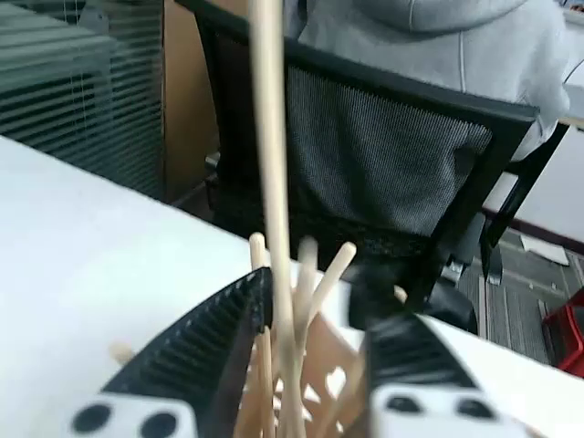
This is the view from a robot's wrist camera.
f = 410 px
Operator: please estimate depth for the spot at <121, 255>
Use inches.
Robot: 15.6
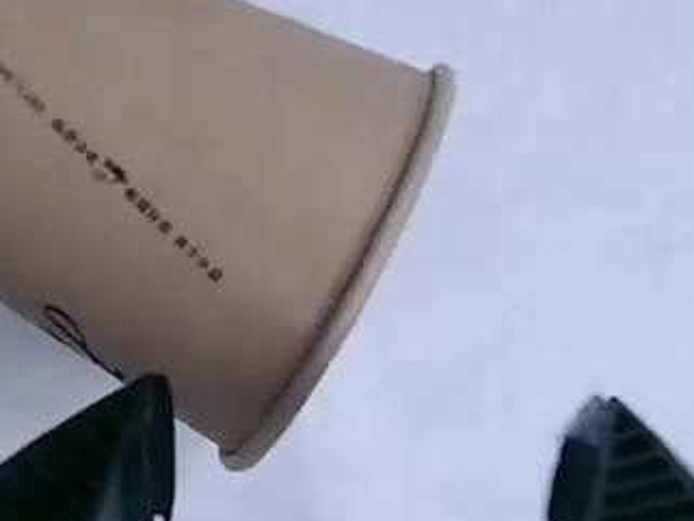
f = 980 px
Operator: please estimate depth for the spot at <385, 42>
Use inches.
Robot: 7.8
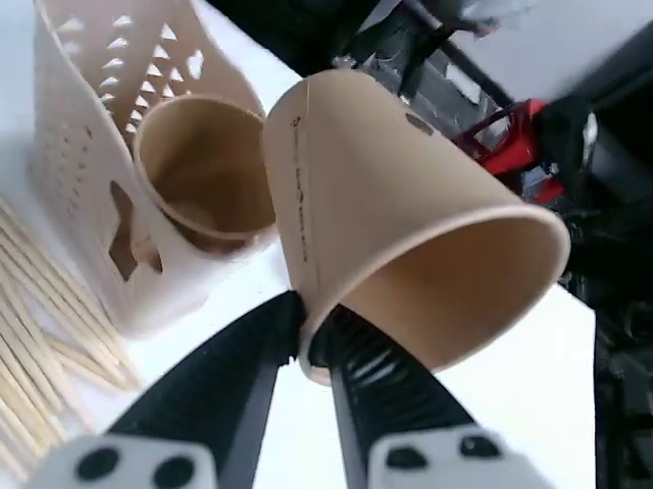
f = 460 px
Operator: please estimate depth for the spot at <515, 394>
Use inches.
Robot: 18.8
